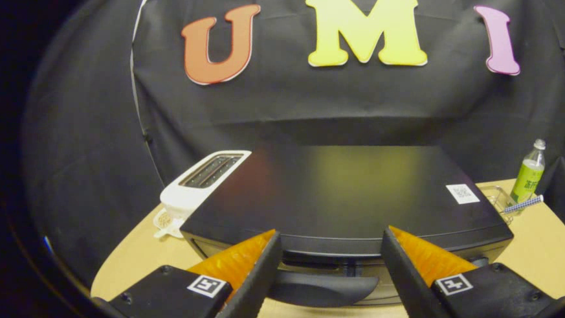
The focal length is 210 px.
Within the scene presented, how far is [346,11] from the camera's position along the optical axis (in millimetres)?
452

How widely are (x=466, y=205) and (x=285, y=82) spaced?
1.793 ft

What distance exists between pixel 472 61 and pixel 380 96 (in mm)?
341

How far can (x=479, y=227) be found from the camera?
111 millimetres

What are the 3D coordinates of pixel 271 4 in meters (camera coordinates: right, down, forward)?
(-0.075, -0.546, 0.498)

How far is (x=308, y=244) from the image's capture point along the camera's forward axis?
0.150m

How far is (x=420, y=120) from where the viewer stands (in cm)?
48.3

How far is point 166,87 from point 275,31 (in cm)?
45.0

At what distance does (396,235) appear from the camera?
0.390ft

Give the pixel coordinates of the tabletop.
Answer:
(560, 252)

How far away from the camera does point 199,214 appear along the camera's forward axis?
0.204 meters

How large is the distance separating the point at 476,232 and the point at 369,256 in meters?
0.096

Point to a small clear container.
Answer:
(499, 199)

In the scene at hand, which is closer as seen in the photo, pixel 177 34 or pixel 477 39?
pixel 477 39

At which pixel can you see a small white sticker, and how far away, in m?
[462,193], 0.154 m

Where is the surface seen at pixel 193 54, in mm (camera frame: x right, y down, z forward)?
(-333, -402, 607)

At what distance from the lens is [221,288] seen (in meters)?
0.071

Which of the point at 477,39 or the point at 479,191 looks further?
the point at 477,39

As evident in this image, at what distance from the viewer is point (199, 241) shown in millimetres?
183

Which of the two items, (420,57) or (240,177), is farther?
(420,57)
